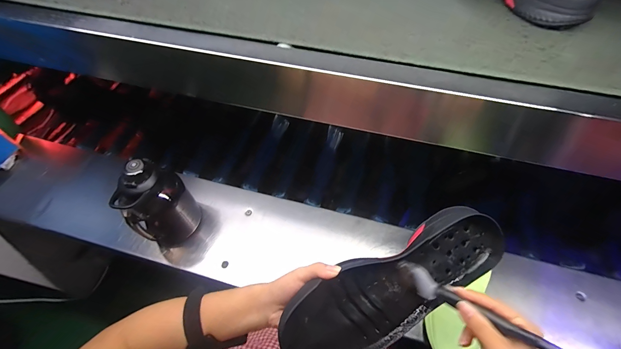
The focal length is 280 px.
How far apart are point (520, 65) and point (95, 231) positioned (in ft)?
3.145

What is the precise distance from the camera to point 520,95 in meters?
0.349

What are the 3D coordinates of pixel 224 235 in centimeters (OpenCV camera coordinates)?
(-21.4, 15.2, 68.4)

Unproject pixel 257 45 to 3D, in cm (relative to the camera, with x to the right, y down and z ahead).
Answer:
(-7.9, -19.4, 41.5)

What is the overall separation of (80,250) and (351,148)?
3.605ft

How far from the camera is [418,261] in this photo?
0.379 m

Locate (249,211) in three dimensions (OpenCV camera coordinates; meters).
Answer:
(-0.158, 0.097, 0.722)

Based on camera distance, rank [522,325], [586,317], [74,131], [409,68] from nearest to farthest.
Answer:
1. [522,325]
2. [409,68]
3. [586,317]
4. [74,131]

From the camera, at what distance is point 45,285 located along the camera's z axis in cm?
104.4

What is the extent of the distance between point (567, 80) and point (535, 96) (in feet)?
0.220

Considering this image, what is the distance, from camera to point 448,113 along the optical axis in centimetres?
58.9

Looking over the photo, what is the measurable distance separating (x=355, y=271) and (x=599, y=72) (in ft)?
1.408

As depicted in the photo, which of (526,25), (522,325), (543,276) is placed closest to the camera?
(522,325)

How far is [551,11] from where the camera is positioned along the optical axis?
433 mm

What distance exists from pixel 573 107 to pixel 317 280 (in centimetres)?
36.8

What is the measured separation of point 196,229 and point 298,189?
0.961ft

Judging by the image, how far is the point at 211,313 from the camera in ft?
1.144

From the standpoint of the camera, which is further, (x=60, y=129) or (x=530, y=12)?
(x=60, y=129)

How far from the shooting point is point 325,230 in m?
0.686

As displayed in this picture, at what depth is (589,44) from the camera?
41.8 centimetres

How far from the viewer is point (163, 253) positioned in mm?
666

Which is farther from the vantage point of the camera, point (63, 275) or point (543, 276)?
point (63, 275)

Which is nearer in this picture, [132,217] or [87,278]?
[132,217]
